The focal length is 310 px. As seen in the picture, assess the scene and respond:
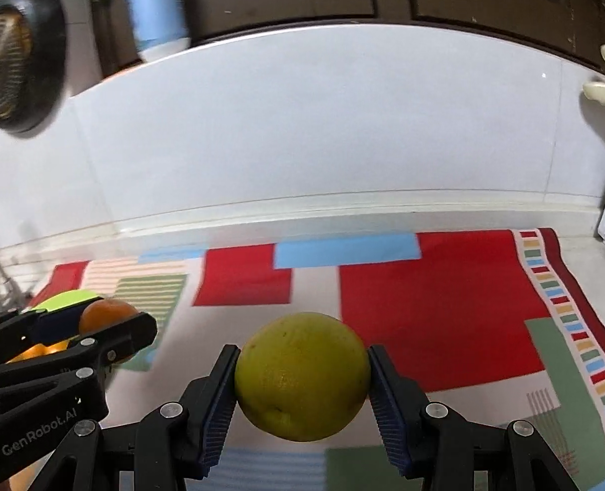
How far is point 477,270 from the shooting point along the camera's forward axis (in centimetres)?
29.0

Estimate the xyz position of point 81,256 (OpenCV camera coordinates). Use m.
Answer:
(-0.349, 0.010, 0.396)

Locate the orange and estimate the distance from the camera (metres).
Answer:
[106, 315], 0.144 metres

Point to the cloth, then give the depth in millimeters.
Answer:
(439, 314), 256 millimeters

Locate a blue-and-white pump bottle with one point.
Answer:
(156, 4)

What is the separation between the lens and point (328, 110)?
11.56 inches

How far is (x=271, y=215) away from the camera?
0.36 metres

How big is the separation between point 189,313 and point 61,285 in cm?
25.2

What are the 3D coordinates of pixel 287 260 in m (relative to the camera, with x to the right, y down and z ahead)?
(-0.016, 0.017, 0.337)

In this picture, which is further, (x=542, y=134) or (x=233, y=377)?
(x=542, y=134)

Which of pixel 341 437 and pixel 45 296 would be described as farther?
pixel 45 296

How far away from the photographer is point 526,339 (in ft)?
0.70

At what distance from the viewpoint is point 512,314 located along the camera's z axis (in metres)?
0.24

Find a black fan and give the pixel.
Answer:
(16, 69)

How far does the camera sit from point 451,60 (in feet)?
0.82

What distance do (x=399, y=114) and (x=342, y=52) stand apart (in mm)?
87

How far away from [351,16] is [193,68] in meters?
0.19

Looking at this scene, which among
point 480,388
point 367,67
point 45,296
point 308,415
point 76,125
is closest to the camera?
point 308,415

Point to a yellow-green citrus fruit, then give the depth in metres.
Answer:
(303, 384), 0.087 metres

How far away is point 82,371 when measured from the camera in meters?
0.08

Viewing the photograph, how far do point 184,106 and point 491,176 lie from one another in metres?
0.36

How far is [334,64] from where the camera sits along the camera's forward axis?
0.27 metres
